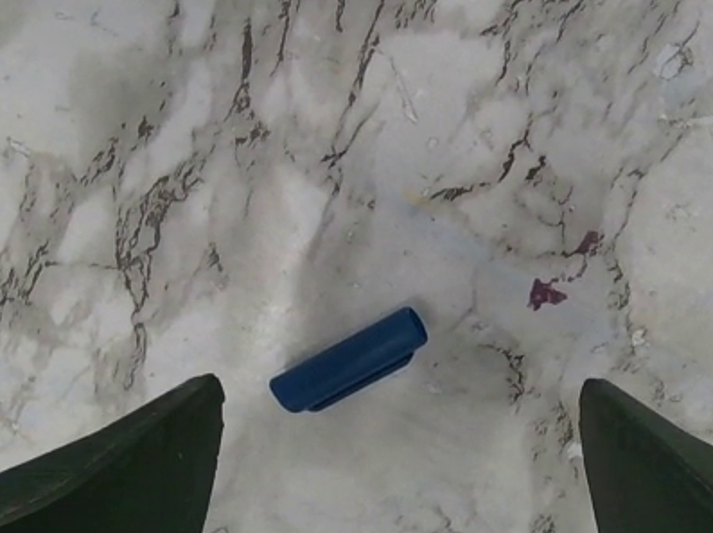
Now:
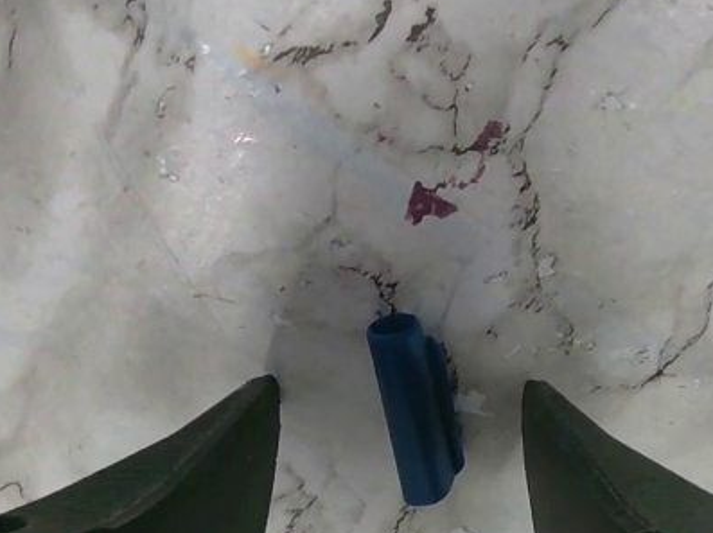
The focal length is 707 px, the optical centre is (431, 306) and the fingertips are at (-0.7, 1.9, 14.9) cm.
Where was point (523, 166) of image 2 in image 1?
[616, 262]
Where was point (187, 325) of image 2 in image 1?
[362, 396]
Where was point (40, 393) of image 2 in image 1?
[248, 454]
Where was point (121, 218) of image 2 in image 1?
[316, 316]
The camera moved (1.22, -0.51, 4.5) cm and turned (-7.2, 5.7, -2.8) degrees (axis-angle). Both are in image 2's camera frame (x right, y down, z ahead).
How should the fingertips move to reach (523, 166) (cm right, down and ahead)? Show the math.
Same point in image 1: (616, 262)
Lens distortion: small
Corrected for the turn = (616, 262) rotated by (7.2, -5.7, 2.8) degrees = (549, 181)
Parallax in x = 549 - 523 = 26 px
Pixels from centre = 549 - 431 = 118 px
Depth = (focal length · move right - pixels from centre · move ahead) / parallax = (707 · 1.22 - 118 · 4.5) / 26 = (862.54 - 531) / 26 = 331.54 / 26 = 12.8 cm
Right of the camera = (x - centre x) · depth / focal length = (523 - 431) · 12.8 / 707 = 1.7 cm
Down from the camera = (y - centre y) · depth / focal length = (166 - 306) · 12.8 / 707 = -2.5 cm
From the fingertips = (right, down, depth) - fingertips = (1.7, -2.5, 12.8) - (-0.7, 1.9, 14.9) = (2.4, -4.4, -2.1) cm
Between the fingers? no
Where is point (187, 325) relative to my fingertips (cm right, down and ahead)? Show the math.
Same point in image 1: (362, 396)
Lens distortion: small
Corrected for the turn = (362, 396) rotated by (7.2, -5.7, 2.8) degrees = (289, 302)
Parallax in x = 289 - 187 = 102 px
Pixels from centre = 289 - 431 = -142 px
Depth = (focal length · move right - pixels from centre · move ahead) / parallax = (707 · 1.22 - (-142) · 4.5) / 102 = (862.54 - (-639)) / 102 = 1501.54 / 102 = 14.7 cm
Right of the camera = (x - centre x) · depth / focal length = (187 - 431) · 14.7 / 707 = -5.1 cm
Down from the camera = (y - centre y) · depth / focal length = (325 - 306) · 14.7 / 707 = 0.4 cm
From the fingertips = (right, down, depth) - fingertips = (-5.1, 0.4, 14.7) - (-0.7, 1.9, 14.9) = (-4.4, -1.5, -0.2) cm
Between the fingers? maybe
